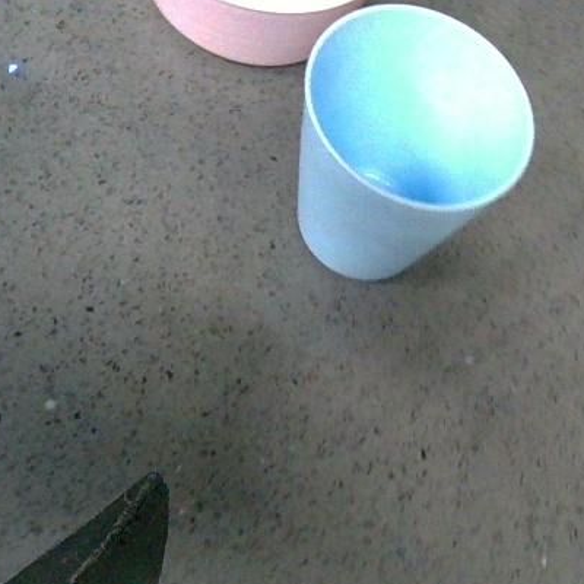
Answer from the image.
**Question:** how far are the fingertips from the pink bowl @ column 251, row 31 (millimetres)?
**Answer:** Around 222 millimetres

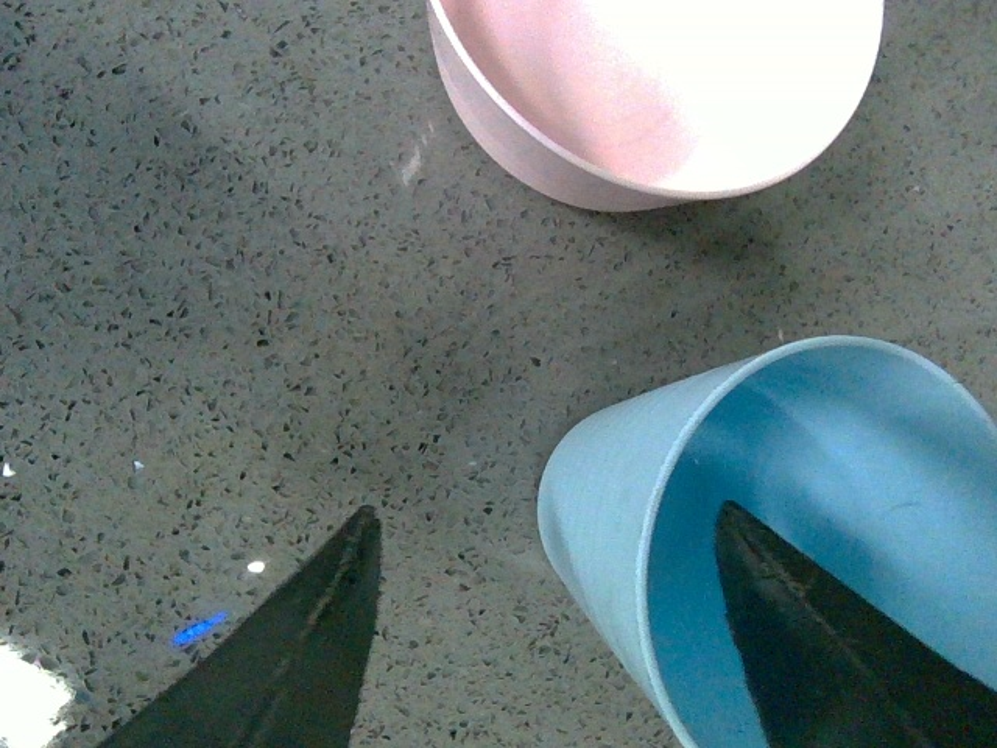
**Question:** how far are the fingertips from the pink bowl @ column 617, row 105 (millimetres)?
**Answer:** Around 140 millimetres

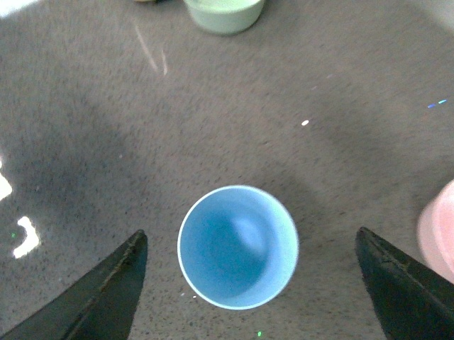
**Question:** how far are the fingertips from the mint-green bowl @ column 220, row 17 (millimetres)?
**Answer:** Around 335 millimetres

